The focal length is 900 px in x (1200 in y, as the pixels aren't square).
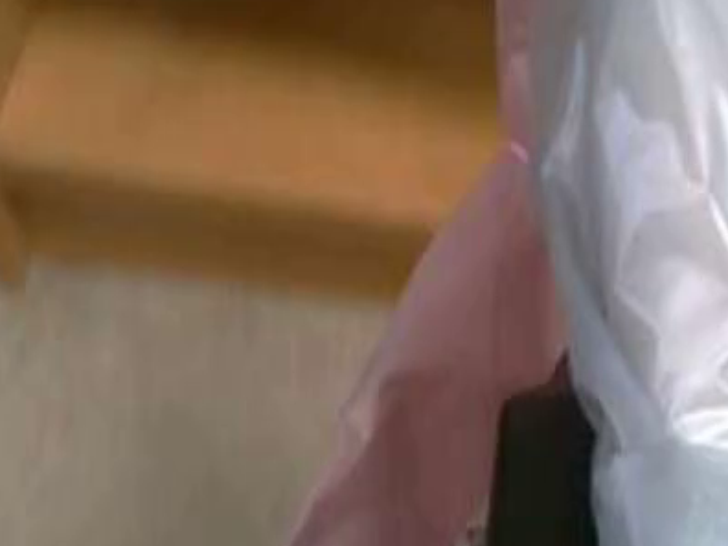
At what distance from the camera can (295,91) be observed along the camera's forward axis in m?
0.48

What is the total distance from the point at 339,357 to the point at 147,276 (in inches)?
4.03

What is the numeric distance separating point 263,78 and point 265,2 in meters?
0.05

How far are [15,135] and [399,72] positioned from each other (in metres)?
0.18

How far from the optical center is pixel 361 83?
488 millimetres

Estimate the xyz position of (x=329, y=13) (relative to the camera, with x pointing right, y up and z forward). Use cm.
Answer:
(-1.5, 10.5, 51.3)

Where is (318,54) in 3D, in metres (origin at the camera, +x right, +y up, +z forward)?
(-0.021, 0.085, 0.497)

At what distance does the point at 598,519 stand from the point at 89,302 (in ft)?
1.37

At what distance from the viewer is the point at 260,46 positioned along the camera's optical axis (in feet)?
1.63

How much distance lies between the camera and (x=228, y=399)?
46.3 centimetres

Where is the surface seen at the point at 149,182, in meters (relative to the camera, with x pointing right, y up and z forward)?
(-0.095, 0.030, 0.447)

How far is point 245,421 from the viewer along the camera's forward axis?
1.501 feet

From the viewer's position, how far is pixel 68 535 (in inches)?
16.76

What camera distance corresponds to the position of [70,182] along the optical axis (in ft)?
1.49

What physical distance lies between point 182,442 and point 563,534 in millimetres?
364

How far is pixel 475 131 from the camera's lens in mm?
475

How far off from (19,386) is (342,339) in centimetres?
15.1

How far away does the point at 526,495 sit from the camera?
110 millimetres
